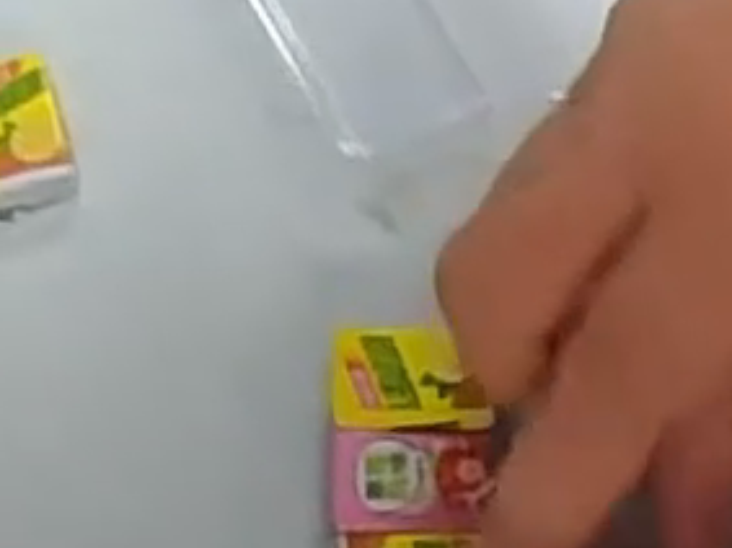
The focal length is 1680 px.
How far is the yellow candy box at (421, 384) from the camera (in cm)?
27.0
